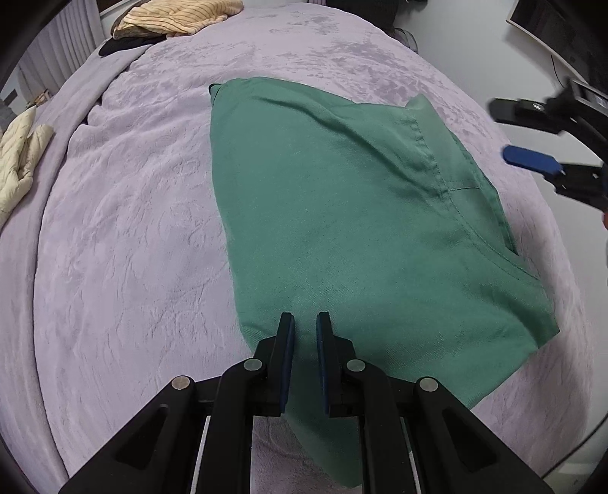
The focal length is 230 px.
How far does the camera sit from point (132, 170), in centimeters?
19

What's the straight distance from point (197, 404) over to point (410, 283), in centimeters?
14

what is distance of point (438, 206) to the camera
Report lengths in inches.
7

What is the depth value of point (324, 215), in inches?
6

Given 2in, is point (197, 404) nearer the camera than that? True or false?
false

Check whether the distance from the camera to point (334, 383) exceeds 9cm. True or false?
false

